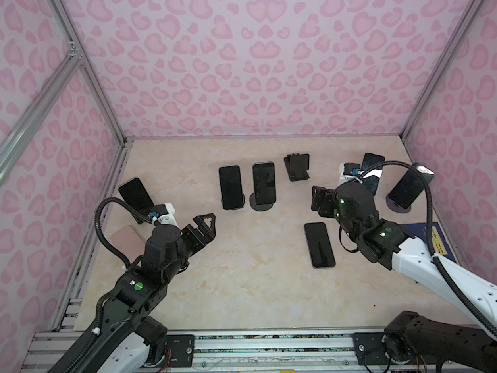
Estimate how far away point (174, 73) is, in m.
1.04
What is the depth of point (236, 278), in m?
0.87
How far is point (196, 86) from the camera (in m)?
1.08
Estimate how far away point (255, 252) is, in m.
0.92
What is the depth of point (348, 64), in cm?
102.0
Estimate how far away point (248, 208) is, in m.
1.01
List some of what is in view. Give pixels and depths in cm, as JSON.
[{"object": "black phone", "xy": [231, 188], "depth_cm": 96.8}, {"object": "black phone on folding stand", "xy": [316, 240], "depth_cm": 93.6}]
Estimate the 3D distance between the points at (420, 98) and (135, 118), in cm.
110.2
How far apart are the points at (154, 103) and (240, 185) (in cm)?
47.3
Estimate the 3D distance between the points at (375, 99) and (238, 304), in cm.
87.6
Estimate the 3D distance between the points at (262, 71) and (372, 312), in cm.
82.0
